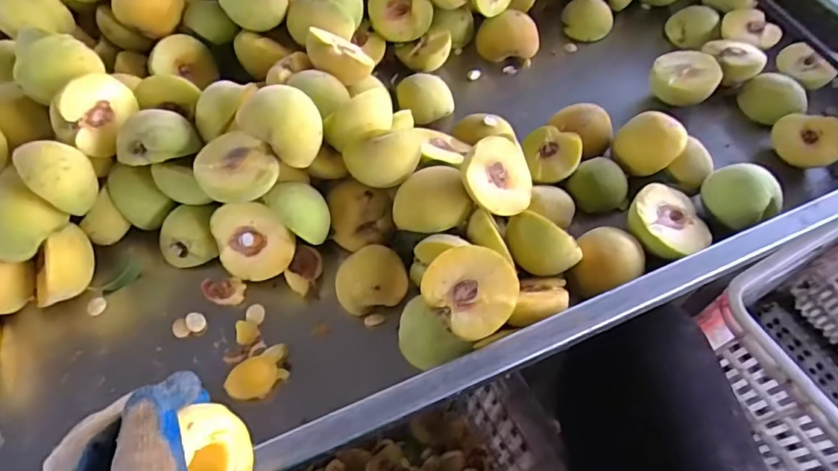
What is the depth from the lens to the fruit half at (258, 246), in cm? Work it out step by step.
Opposite edges: (215, 239), (296, 240)
Physical size across the line of sight ≈ 6.6 cm
Size in the image = sqrt((296 - 215)^2 + (240 - 239)^2) = 81 px
Focal length ≈ 530 px
Distance from the camera = focal length * physical size / size in the image = 530 * 6.6 / 81 = 43.2 cm
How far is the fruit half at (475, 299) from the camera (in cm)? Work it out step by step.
Opposite edges: (441, 253), (506, 323)
Physical size across the line of sight ≈ 6.8 cm
Size in the image = sqrt((506 - 441)^2 + (323 - 253)^2) = 96 px
Distance from the camera = focal length * physical size / size in the image = 530 * 6.8 / 96 = 37.5 cm
